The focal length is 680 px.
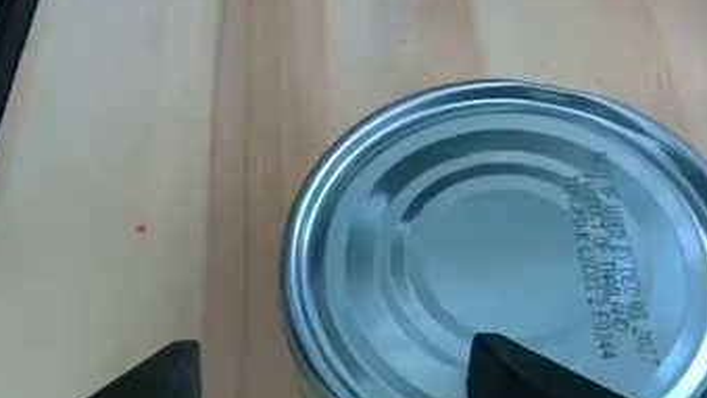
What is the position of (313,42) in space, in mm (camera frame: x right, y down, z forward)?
(-12, -45, 201)

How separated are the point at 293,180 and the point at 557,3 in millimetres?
93

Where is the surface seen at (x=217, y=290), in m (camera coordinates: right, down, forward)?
(-0.032, 0.022, 0.157)

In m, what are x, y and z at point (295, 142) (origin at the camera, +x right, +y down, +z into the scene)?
(-0.016, -0.015, 0.180)

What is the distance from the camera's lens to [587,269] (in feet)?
0.38

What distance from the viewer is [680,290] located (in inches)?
4.44

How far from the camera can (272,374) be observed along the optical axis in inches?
5.68

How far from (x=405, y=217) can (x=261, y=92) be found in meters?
0.08

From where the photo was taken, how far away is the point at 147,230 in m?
0.17

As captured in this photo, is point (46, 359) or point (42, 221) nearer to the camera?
point (46, 359)

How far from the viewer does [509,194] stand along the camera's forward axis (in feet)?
0.40

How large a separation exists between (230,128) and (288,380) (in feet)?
0.24

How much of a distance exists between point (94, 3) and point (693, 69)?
0.18m

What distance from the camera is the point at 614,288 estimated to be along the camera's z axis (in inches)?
4.48

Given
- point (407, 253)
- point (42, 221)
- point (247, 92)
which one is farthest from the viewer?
point (247, 92)

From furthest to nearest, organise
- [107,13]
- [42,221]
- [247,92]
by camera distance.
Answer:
[107,13] → [247,92] → [42,221]

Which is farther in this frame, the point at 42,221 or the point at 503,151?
the point at 42,221

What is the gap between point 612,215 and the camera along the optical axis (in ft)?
0.40

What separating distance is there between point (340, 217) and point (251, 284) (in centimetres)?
4.5

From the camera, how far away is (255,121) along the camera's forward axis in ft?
0.61

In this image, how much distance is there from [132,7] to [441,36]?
0.321 ft

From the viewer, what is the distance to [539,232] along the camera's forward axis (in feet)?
0.39

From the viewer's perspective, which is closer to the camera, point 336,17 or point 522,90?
point 522,90
